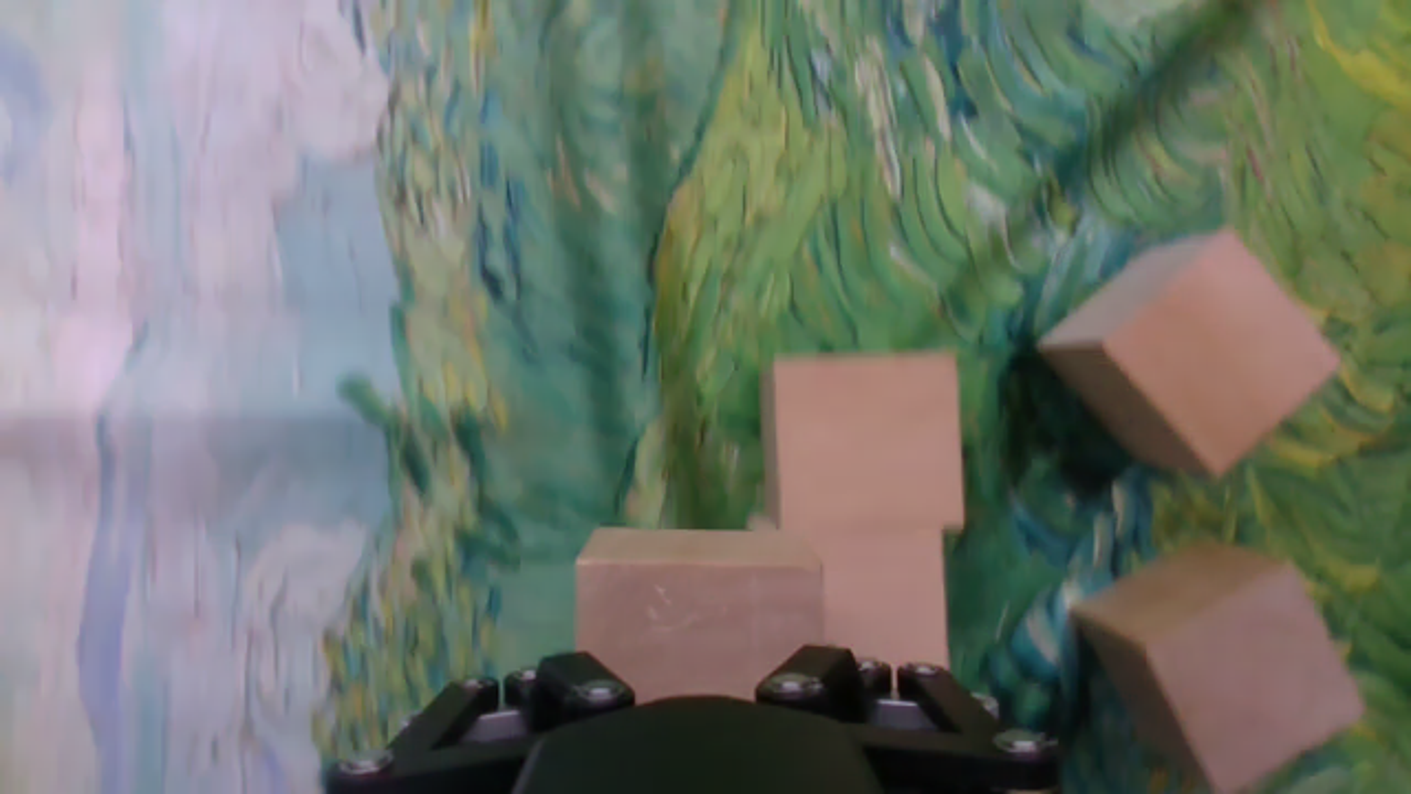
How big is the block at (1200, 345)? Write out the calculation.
Physical size ≈ 7.5 cm
Edge pixels: (1108, 427), (1275, 280)
Size in pixels = sqrt((1275 - 1108)^2 + (427 - 280)^2) = 222 px
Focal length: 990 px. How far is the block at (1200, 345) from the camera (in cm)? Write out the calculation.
Distance from the camera = focal length * physical size / size in pixels = 990 * 7.5 / 222 = 33.4 cm
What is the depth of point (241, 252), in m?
0.371
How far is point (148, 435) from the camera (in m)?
0.369
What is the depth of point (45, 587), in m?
0.368
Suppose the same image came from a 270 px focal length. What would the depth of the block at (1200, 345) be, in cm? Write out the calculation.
Distance from the camera = focal length * physical size / size in pixels = 270 * 7.5 / 222 = 9.1 cm
